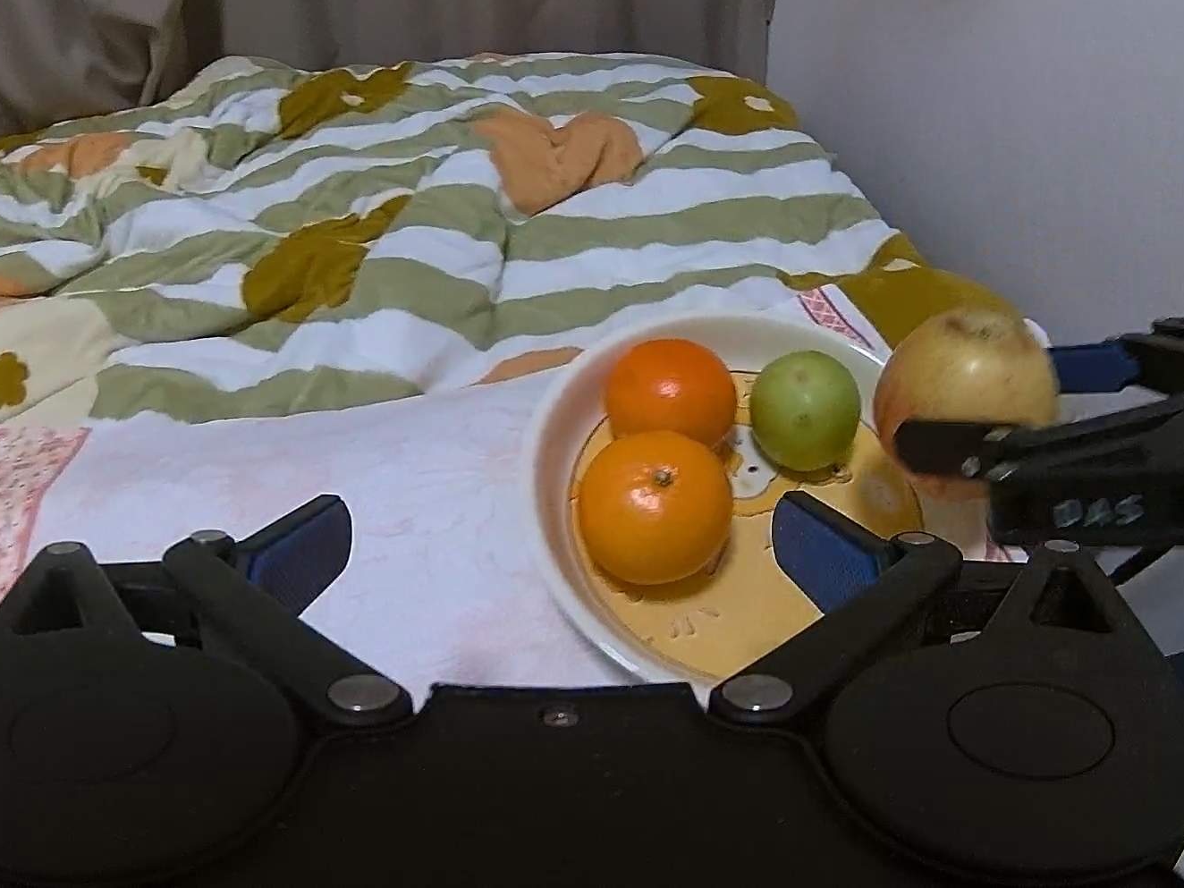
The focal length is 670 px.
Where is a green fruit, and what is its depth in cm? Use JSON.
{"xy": [805, 409], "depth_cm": 26.9}
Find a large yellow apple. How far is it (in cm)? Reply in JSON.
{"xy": [962, 380], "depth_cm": 18.8}
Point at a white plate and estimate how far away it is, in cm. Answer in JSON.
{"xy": [552, 442], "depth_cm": 27.7}
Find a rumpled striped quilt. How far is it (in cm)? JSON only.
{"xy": [382, 227], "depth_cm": 72.9}
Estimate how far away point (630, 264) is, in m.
0.724
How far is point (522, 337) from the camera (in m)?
0.633
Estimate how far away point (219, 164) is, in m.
0.869
